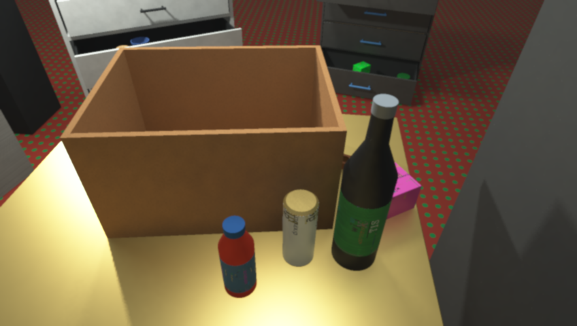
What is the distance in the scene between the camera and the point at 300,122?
87.8 cm

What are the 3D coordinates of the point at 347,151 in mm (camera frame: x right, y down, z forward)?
(134, -26, 858)

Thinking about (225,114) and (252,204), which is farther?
(225,114)

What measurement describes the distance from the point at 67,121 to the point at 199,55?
1.61 meters

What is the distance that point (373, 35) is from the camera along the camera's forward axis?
2.24 metres

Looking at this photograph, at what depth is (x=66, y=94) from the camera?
222.3cm

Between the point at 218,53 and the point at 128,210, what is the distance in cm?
35.1

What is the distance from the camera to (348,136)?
2.965 feet

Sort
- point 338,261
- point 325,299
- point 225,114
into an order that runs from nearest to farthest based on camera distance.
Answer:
point 325,299 → point 338,261 → point 225,114

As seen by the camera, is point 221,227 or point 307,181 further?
point 221,227

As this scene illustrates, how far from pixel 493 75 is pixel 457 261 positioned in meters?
1.88

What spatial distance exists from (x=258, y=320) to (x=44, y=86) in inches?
78.14

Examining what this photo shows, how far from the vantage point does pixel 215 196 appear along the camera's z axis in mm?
610

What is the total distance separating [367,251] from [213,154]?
0.915 feet

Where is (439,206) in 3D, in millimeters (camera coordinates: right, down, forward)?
(637, 183, 1589)

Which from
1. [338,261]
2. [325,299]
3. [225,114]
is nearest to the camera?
[325,299]

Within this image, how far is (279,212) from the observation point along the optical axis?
646 mm

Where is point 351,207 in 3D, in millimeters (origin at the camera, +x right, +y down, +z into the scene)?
(89, 63, 532)

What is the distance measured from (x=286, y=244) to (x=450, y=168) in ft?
4.63

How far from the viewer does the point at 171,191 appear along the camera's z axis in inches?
23.51

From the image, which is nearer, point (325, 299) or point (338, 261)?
point (325, 299)

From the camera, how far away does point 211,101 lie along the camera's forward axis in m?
0.83

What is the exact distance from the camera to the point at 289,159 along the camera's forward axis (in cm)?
57.0
